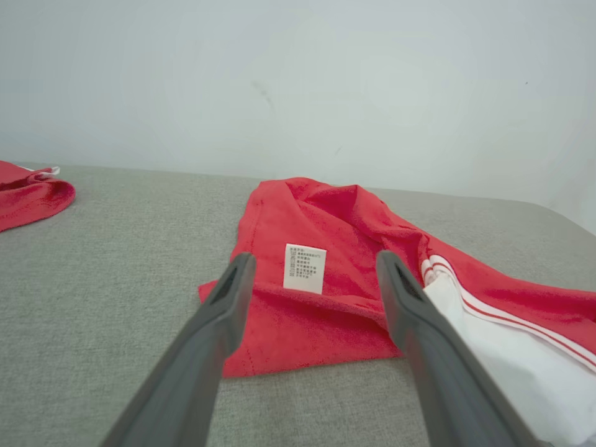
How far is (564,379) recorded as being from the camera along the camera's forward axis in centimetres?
16.0

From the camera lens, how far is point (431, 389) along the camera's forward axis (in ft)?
0.209

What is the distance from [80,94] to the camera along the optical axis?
0.469 metres

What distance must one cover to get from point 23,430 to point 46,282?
9.6 centimetres

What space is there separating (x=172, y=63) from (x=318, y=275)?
1.464 ft

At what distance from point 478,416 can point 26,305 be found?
23.9 cm

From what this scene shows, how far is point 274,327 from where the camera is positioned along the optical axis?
0.186 metres

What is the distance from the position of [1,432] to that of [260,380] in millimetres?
121

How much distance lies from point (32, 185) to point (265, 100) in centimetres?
36.9

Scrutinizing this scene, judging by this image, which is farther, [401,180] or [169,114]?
[401,180]

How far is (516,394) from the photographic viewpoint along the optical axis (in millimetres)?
164

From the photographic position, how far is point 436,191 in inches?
28.53

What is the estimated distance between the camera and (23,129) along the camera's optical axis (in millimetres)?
477

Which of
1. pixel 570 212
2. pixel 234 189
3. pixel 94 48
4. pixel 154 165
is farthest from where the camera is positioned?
pixel 570 212

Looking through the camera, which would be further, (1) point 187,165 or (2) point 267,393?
(1) point 187,165

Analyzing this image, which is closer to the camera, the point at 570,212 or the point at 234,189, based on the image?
the point at 234,189

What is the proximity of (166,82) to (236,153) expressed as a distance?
0.155 m

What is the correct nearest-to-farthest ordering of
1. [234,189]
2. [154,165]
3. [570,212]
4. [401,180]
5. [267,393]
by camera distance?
[267,393] < [234,189] < [154,165] < [401,180] < [570,212]

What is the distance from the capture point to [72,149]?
507 mm

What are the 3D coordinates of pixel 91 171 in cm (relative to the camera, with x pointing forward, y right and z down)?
(35.2, -23.5, -6.0)

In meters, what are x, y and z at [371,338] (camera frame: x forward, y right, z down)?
(0.196, 0.049, 0.076)

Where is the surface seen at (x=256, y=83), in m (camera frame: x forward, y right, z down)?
(0.515, -0.068, -0.233)

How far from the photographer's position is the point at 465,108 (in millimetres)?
624
